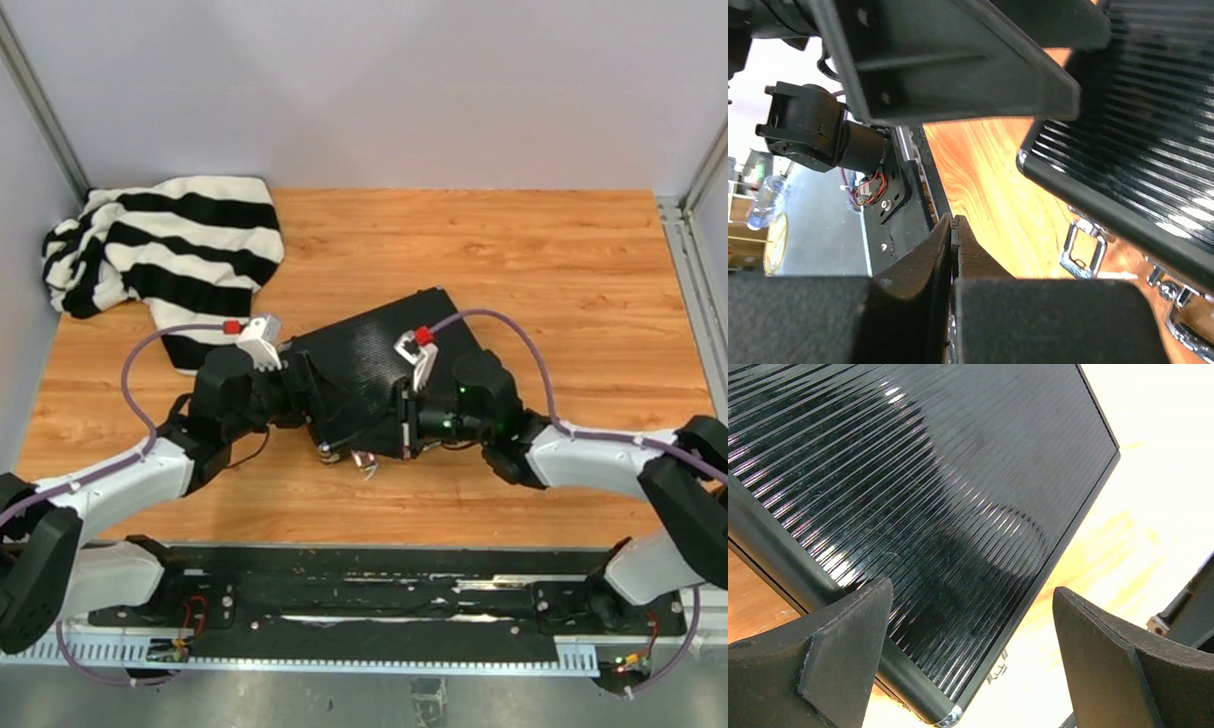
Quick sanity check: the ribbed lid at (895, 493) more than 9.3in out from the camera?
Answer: No.
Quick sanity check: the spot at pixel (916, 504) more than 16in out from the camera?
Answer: No.
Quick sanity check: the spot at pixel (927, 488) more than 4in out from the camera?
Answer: Yes.
